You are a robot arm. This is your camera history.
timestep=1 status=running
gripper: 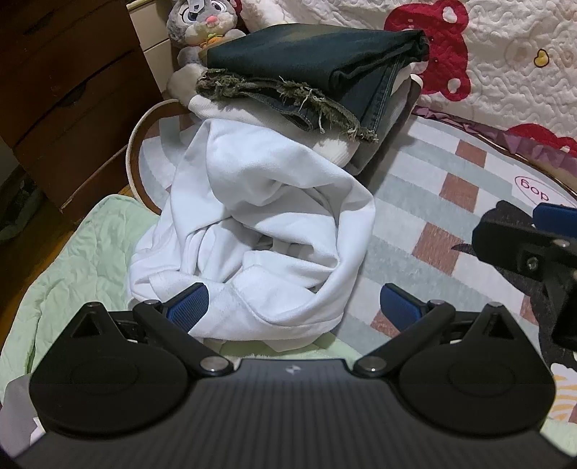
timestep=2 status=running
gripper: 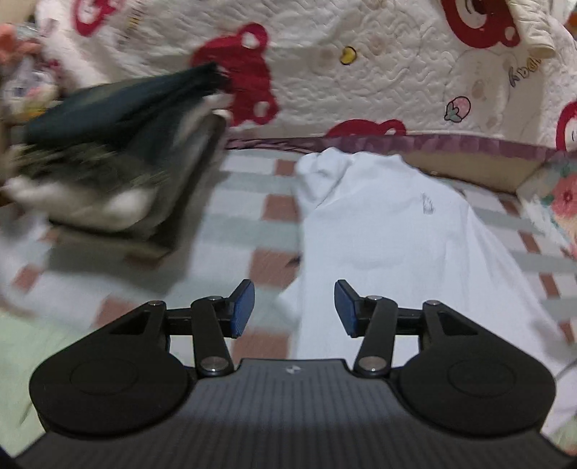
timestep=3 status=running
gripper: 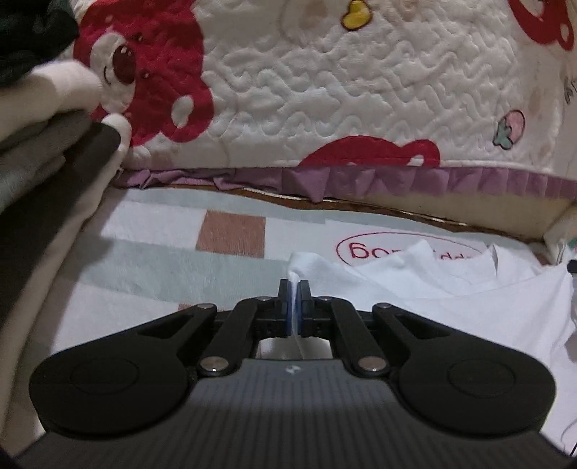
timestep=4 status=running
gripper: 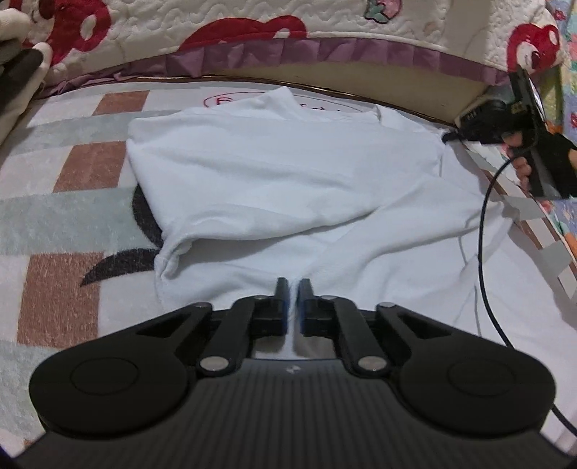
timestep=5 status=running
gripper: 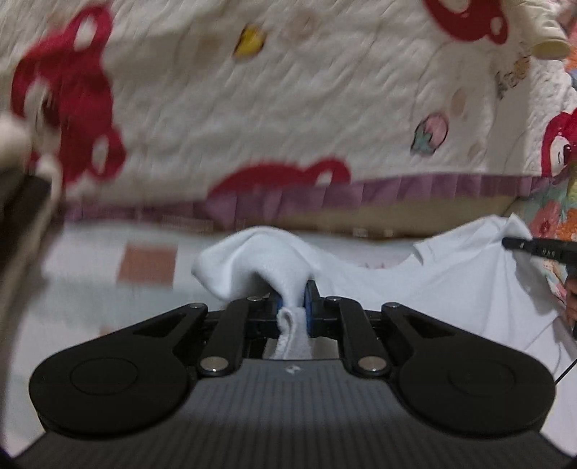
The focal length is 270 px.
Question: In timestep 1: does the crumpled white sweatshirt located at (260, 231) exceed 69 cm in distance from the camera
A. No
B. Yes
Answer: A. No

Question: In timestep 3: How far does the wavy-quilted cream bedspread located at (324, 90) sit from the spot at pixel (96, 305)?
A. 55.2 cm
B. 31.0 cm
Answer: B. 31.0 cm

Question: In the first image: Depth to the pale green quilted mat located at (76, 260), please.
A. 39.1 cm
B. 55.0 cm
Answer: A. 39.1 cm

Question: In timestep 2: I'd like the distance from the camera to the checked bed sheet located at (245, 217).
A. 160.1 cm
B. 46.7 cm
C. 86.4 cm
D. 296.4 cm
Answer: B. 46.7 cm

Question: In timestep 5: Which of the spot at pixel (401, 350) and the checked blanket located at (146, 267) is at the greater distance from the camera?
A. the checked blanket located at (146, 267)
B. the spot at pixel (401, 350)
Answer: A. the checked blanket located at (146, 267)

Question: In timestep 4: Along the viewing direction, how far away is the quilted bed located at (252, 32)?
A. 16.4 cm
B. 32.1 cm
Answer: B. 32.1 cm

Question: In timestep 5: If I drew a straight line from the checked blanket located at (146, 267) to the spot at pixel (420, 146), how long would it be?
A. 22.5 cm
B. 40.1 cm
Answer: B. 40.1 cm

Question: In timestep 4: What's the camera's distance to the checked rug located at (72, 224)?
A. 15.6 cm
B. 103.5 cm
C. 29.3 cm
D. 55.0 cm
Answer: A. 15.6 cm

